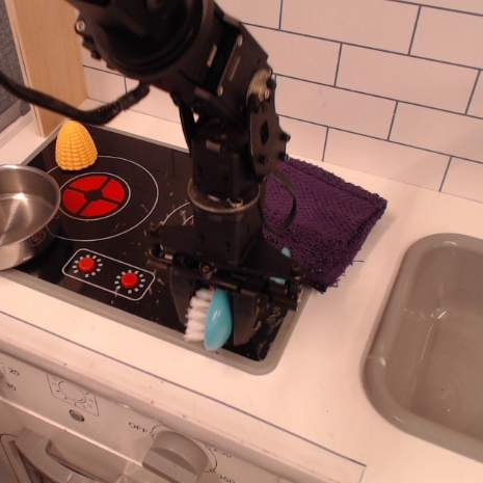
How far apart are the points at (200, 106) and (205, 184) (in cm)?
5.8
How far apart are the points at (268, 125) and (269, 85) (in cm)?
2.2
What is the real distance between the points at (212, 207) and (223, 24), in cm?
10.3
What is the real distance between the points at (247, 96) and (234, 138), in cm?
3.9
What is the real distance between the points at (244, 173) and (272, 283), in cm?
8.1
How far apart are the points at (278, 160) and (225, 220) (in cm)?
4.4
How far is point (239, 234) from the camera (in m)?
0.356
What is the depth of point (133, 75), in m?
0.237
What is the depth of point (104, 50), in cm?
24.1
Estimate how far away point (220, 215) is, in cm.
34.0
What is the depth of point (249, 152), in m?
0.330
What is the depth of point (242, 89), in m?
0.284
